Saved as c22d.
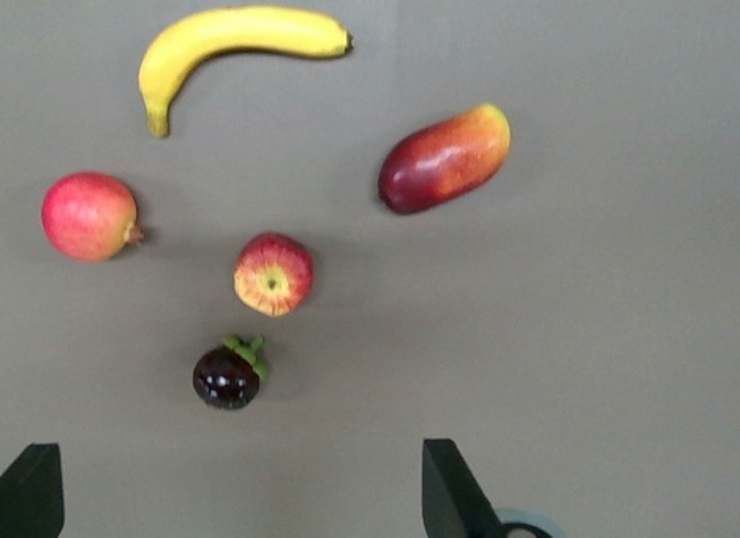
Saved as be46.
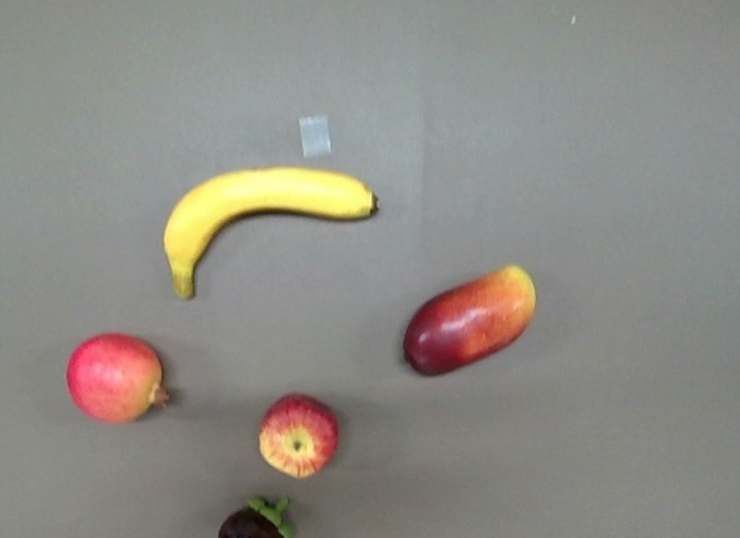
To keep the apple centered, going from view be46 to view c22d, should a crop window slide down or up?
Up
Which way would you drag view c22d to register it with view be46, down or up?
Down
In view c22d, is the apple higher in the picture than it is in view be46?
Yes
